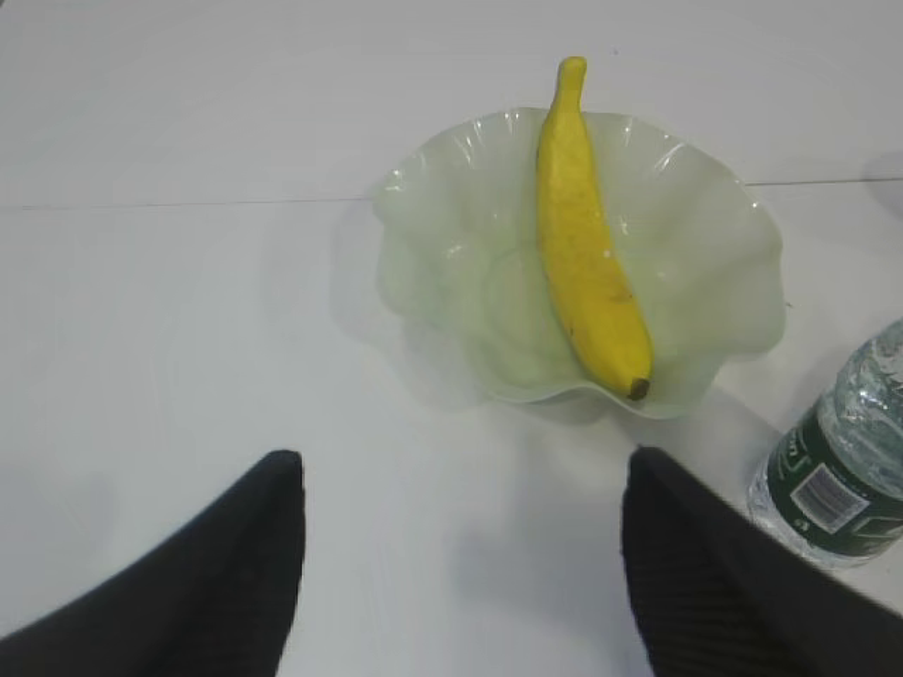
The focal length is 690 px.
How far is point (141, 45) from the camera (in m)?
0.553
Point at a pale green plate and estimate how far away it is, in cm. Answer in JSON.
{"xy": [452, 270], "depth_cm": 41.3}
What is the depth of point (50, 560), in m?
0.307
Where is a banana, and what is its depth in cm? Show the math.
Location: (586, 240)
Endpoints: (539, 244), (609, 228)
Apparent size = sqrt((609 - 539)^2 + (244 - 228)^2) = 72 px
Physical size ≈ 4.1 cm
Depth = focal length * physical size / apparent size = 690 * 4.1 / 72 = 39.3 cm
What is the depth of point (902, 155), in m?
0.504
